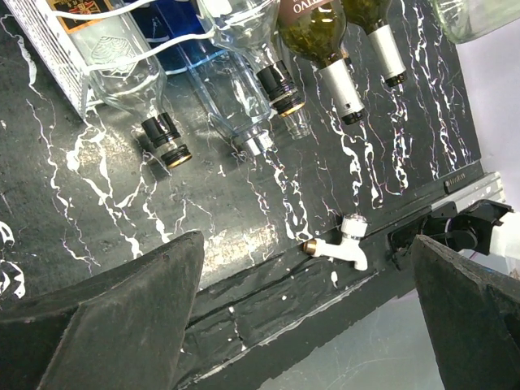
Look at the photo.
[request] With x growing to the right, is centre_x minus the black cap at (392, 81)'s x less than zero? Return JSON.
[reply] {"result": "yes"}
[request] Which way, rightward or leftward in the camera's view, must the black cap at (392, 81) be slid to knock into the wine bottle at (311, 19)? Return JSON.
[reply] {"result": "leftward"}
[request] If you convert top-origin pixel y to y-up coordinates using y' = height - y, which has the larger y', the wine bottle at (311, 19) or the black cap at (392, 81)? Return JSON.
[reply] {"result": "the wine bottle"}
